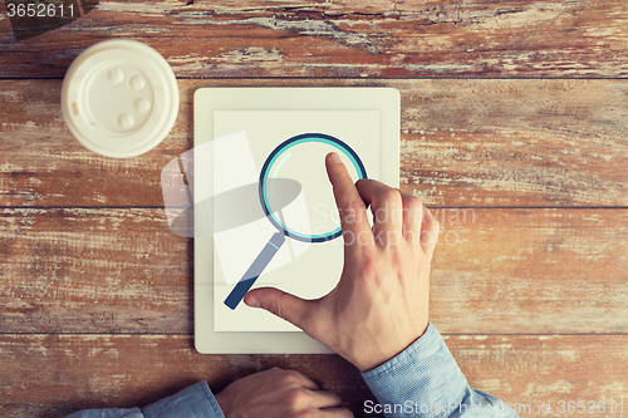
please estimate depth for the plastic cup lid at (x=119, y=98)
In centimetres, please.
42.9 centimetres
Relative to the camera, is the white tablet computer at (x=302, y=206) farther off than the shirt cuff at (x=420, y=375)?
yes
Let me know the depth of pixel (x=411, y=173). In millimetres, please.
478 millimetres
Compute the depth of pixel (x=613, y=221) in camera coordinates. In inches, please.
19.0 inches
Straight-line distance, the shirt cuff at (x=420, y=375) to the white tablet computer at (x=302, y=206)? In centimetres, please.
17.5 centimetres
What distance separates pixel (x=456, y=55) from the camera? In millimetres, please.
474 millimetres
